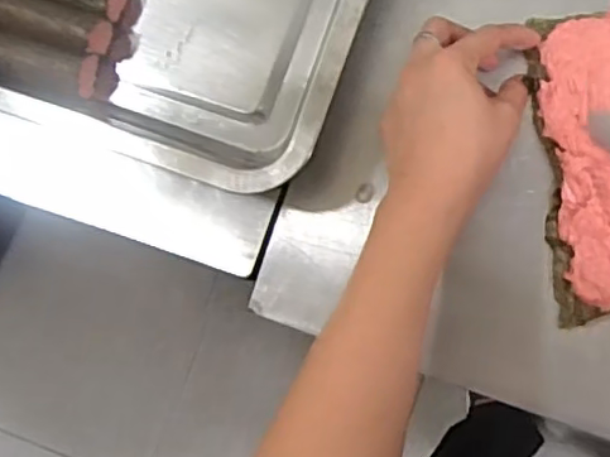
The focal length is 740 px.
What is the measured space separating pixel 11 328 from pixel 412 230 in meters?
1.156

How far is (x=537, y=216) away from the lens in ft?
1.441

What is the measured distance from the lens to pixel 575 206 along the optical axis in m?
0.423

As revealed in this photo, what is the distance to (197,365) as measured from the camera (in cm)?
113.7

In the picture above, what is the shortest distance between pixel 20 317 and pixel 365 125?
1047 millimetres

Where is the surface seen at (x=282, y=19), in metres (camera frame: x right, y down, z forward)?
(-0.014, -0.137, 0.485)

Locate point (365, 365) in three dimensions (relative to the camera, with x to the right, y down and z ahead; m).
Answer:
(0.029, 0.064, 0.344)

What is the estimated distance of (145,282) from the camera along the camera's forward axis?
1220 millimetres

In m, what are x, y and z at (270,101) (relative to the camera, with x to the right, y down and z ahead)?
(-0.021, -0.082, 0.483)

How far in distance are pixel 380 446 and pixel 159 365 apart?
934 millimetres

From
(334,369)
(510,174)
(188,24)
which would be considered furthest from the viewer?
(188,24)

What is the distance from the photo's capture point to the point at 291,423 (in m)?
0.342

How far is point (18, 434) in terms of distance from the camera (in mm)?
1396

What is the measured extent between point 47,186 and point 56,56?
0.083 m

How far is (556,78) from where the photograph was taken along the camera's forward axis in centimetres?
43.8

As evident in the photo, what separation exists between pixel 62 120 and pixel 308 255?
0.174 m

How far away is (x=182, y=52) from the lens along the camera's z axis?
50.2 centimetres

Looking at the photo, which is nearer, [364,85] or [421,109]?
[421,109]

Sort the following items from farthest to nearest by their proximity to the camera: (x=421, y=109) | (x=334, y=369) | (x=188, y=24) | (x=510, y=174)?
(x=188, y=24) > (x=510, y=174) > (x=421, y=109) > (x=334, y=369)

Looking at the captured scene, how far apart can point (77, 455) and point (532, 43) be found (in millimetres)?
1152

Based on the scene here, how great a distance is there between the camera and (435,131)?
15.11 inches

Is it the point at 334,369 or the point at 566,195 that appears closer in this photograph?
the point at 334,369

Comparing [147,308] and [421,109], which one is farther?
[147,308]
